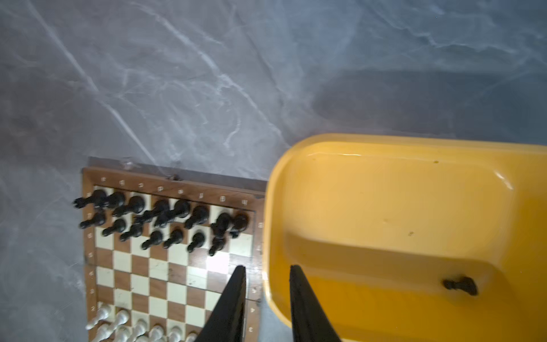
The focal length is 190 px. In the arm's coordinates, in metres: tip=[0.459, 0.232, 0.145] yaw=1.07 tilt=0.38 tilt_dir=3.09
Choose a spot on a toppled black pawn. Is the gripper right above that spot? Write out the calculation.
Toppled black pawn: at (200, 213)
Where the gripper would land: (283, 198)
Error right in the image ≈ -0.090 m
Error up in the image ≈ -0.014 m
Image right, in the arm's axes = (cos(yaw), sin(yaw)) = (cos(1.07), sin(1.07)) = (0.480, 0.877)
Image up, in the arm's axes = (-sin(yaw), cos(yaw)) = (-0.877, 0.480)
Move = error right * image right + error up * image up = -0.090 * (0.480, 0.877) + (-0.014) * (-0.877, 0.480) = (-0.031, -0.086) m
New position = tip + move = (0.459, 0.232) + (-0.031, -0.086) = (0.428, 0.146) m
Length of the move = sqrt((-0.031)^2 + (-0.086)^2) = 0.091 m
Lined up (within 0.02 m)? 0.091 >= 0.02, so no
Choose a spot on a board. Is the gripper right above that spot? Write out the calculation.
Board: at (168, 284)
Where the gripper would land: (283, 198)
Error right in the image ≈ -0.143 m
Error up in the image ≈ -0.108 m
Image right, in the arm's axes = (cos(yaw), sin(yaw)) = (cos(1.07), sin(1.07)) = (0.480, 0.877)
Image up, in the arm's axes = (-sin(yaw), cos(yaw)) = (-0.877, 0.480)
Move = error right * image right + error up * image up = -0.143 * (0.480, 0.877) + (-0.108) * (-0.877, 0.480) = (0.026, -0.177) m
New position = tip + move = (0.459, 0.232) + (0.026, -0.177) = (0.485, 0.055) m
Length of the move = sqrt(0.026^2 + (-0.177)^2) = 0.179 m
Lined up (within 0.02 m)? 0.179 >= 0.02, so no
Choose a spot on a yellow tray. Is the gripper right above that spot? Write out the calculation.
Yellow tray: at (392, 214)
Where the gripper would land: (283, 198)
Error right in the image ≈ 0.115 m
Error up in the image ≈ -0.012 m
Image right, in the arm's axes = (cos(yaw), sin(yaw)) = (cos(1.07), sin(1.07)) = (0.480, 0.877)
Image up, in the arm's axes = (-sin(yaw), cos(yaw)) = (-0.877, 0.480)
Move = error right * image right + error up * image up = 0.115 * (0.480, 0.877) + (-0.012) * (-0.877, 0.480) = (0.066, 0.095) m
New position = tip + move = (0.459, 0.232) + (0.066, 0.095) = (0.525, 0.327) m
Length of the move = sqrt(0.066^2 + 0.095^2) = 0.116 m
Lined up (within 0.02 m)? 0.116 >= 0.02, so no
